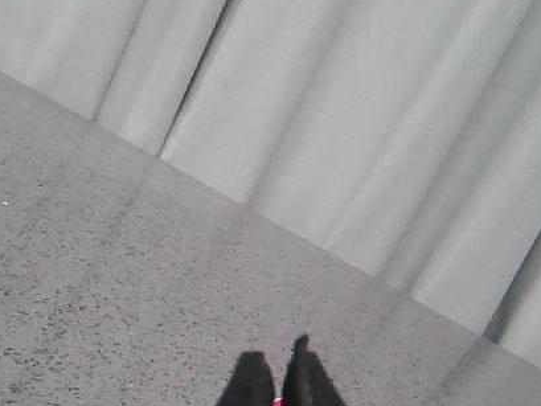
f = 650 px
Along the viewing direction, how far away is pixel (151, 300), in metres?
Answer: 0.381 metres
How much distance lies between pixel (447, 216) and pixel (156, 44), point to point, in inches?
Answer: 13.7 inches
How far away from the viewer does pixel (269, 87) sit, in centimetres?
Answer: 64.6 centimetres
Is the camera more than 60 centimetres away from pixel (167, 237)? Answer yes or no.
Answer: No
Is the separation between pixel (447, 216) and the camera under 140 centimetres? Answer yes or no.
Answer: Yes
